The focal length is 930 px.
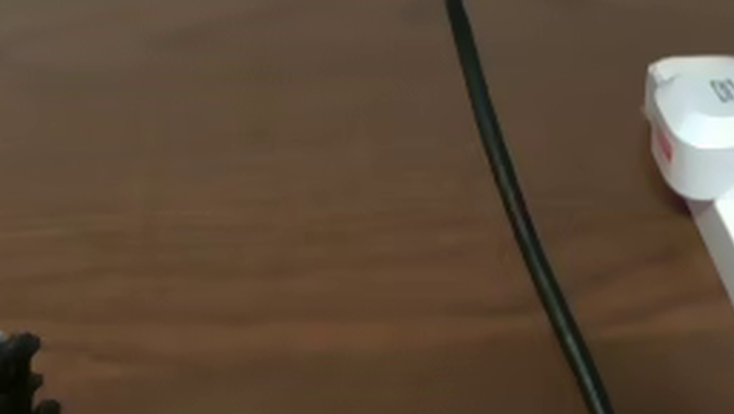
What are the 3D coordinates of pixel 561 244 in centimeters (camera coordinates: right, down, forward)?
(7.7, 1.4, 36.2)

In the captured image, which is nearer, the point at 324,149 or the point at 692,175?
the point at 692,175

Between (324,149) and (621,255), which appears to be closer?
(621,255)

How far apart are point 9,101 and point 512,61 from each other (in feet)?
0.855

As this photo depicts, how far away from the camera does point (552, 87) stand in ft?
1.480

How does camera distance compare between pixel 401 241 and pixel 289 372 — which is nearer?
pixel 289 372

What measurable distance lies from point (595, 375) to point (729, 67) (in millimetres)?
153

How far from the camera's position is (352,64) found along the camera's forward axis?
49.1 centimetres

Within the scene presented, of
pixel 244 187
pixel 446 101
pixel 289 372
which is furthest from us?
pixel 446 101

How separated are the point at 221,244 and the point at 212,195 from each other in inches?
1.35

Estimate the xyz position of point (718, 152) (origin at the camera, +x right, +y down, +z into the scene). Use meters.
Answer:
(0.135, -0.020, 0.342)

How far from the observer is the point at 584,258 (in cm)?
35.3

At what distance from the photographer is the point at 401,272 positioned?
360mm

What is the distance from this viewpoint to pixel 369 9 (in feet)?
1.768

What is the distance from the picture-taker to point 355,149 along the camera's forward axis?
16.82 inches

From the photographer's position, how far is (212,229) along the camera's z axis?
1.292 feet

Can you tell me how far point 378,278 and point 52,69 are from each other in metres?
0.258

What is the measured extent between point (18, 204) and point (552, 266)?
9.13 inches

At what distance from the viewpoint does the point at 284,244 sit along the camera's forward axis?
14.97 inches

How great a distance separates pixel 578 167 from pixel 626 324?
9.4 centimetres

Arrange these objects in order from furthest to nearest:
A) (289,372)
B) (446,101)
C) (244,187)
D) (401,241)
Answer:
1. (446,101)
2. (244,187)
3. (401,241)
4. (289,372)

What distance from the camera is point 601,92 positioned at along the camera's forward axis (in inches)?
17.38

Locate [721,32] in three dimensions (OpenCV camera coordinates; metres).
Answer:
(0.191, -0.093, 0.475)
